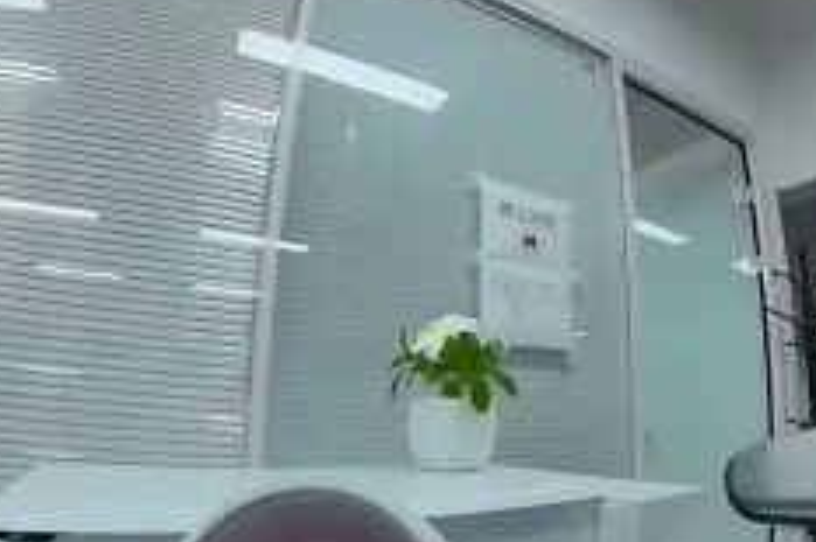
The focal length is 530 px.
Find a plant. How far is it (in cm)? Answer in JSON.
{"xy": [450, 354], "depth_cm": 47.0}
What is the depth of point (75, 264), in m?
0.871
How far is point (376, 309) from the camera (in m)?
1.197
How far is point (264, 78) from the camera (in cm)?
112.1
